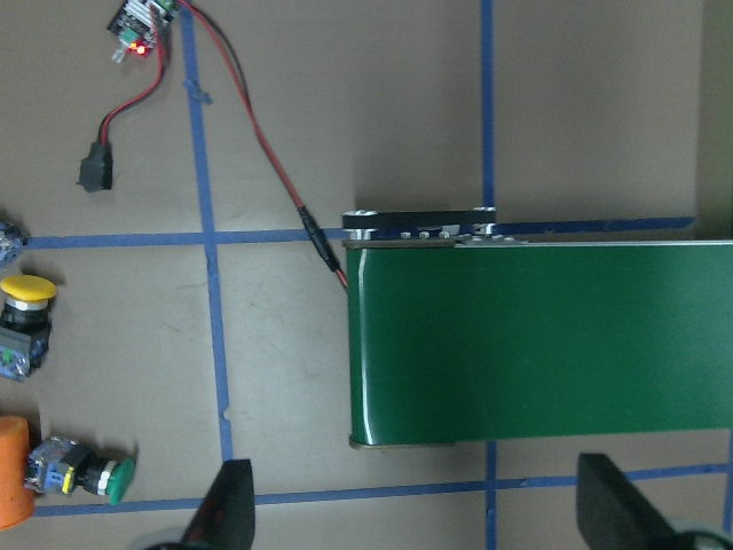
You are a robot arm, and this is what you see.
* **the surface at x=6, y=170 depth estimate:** 16.8 inches.
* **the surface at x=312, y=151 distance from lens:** 17.4 inches.
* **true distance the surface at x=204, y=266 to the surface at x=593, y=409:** 13.2 inches.
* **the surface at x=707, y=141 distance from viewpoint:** 18.3 inches.
